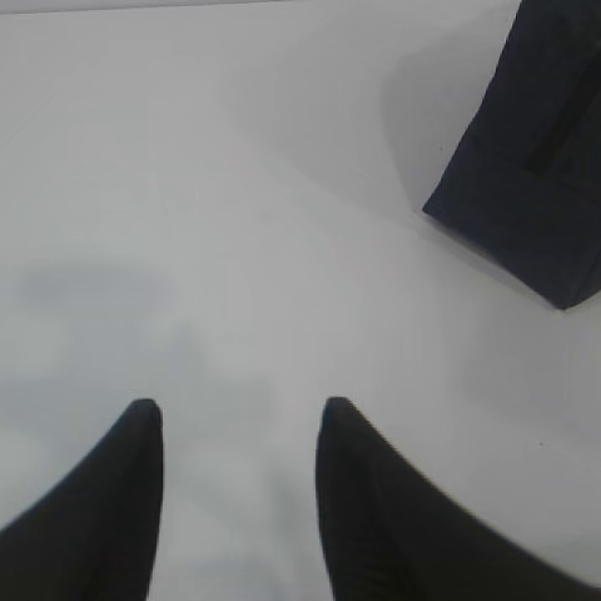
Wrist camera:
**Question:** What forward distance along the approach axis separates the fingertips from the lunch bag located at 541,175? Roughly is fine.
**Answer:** Roughly 10 in

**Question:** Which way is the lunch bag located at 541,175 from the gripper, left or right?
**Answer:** Right

